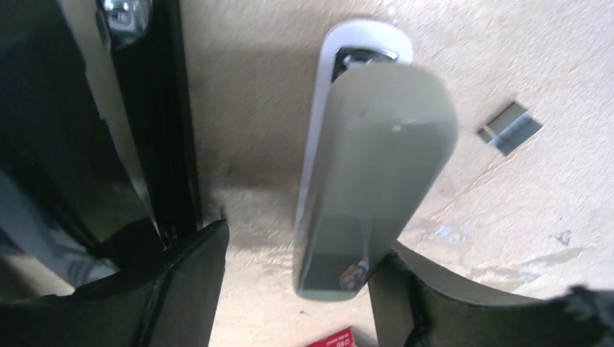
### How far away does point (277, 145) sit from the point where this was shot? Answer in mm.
around 127 mm

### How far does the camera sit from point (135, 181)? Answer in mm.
around 124 mm

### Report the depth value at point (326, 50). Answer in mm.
around 105 mm

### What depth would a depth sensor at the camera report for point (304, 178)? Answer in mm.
around 136 mm

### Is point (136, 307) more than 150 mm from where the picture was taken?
no

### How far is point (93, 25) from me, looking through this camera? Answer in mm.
around 90 mm

